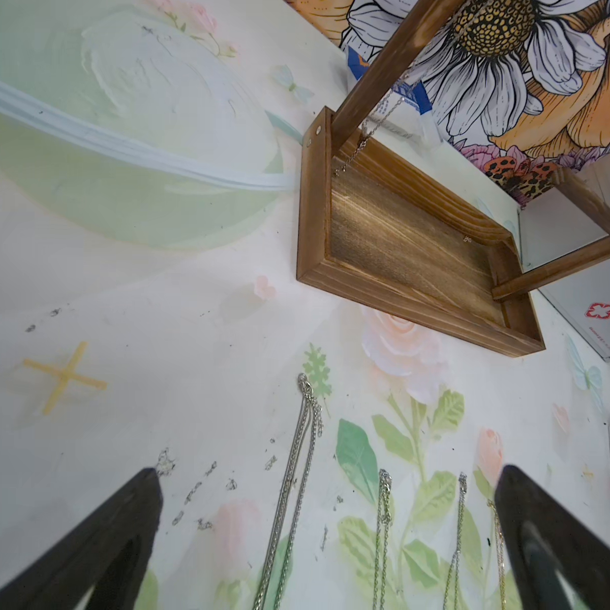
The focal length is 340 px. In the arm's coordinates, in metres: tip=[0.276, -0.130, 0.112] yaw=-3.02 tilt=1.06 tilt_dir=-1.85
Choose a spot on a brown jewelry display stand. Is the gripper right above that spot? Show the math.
Brown jewelry display stand: at (396, 246)
Spot straight below the gripper: (212, 485)
Error right in the picture ~ 0.156 m
Error up in the picture ~ 0.200 m
Picture right, in the arm's axes = (cos(yaw), sin(yaw)) = (cos(-3.02), sin(-3.02)) = (-0.993, -0.121)
Picture up, in the arm's axes = (-sin(yaw), cos(yaw)) = (0.121, -0.993)
Move = error right * picture right + error up * picture up = 0.156 * (-0.993, -0.121) + 0.200 * (0.121, -0.993) = (-0.131, -0.217) m
Goal = tip + move = (0.276, -0.130) + (-0.131, -0.217) = (0.145, -0.347) m
Length of the move = sqrt((-0.131)**2 + (-0.217)**2) = 0.253 m
Lined up (within 0.02 m)? 0.253 >= 0.02, so no
